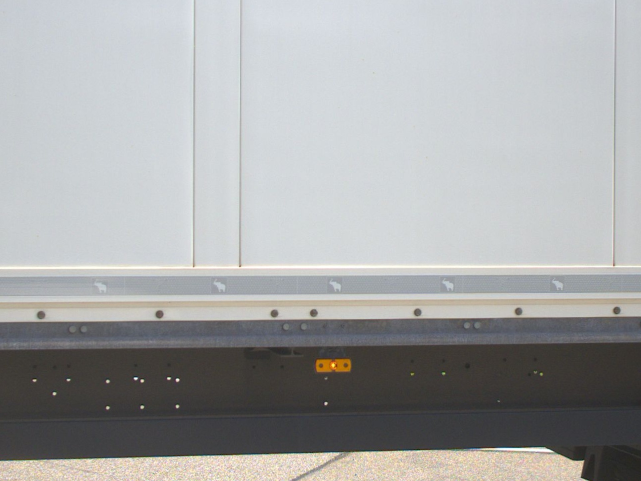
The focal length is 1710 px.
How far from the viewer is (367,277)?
5.06m

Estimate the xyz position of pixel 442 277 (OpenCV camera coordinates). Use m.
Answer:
(0.36, 0.11, 5.12)

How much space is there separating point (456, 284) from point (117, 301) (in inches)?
42.5

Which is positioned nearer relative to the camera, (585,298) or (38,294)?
(38,294)

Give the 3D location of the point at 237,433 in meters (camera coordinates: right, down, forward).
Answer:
(-0.35, 0.80, 7.16)

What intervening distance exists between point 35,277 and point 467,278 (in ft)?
4.19

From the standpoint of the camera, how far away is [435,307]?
15.6 feet

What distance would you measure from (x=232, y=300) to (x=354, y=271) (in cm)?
55

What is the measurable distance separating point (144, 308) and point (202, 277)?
395 millimetres

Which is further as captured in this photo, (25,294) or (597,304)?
(597,304)

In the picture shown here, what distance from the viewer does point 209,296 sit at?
4657 millimetres

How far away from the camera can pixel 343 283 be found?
503cm

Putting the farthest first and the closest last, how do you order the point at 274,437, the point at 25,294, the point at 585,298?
the point at 274,437 > the point at 585,298 > the point at 25,294

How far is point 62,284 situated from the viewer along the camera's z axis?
4869 millimetres

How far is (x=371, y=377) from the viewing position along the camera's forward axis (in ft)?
15.8

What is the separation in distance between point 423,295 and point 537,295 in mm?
330

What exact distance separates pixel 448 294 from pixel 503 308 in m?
0.18

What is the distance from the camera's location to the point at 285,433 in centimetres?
719

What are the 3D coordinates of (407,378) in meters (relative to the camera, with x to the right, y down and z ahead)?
(0.24, 0.38, 4.78)

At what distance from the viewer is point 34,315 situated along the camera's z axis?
15.8 feet

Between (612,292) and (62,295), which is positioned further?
(612,292)

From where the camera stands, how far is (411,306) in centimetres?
474

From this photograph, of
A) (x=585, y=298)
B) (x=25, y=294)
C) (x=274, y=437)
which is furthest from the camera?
(x=274, y=437)
